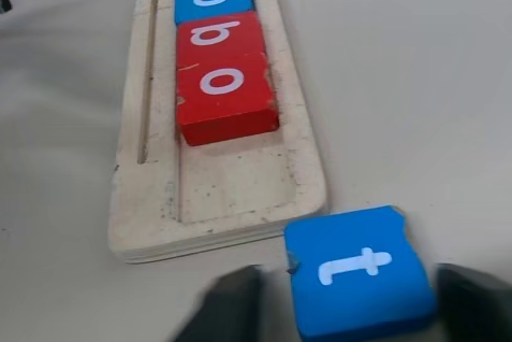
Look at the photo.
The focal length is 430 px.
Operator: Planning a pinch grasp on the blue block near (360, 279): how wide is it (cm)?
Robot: Approx. 2.9 centimetres
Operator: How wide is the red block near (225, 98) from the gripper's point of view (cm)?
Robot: Approx. 2.9 centimetres
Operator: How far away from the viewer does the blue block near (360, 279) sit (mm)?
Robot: Approx. 93 millimetres
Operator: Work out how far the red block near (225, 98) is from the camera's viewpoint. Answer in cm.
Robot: Approx. 12.7 centimetres
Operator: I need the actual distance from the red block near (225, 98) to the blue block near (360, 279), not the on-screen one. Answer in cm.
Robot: Approx. 7.1 centimetres
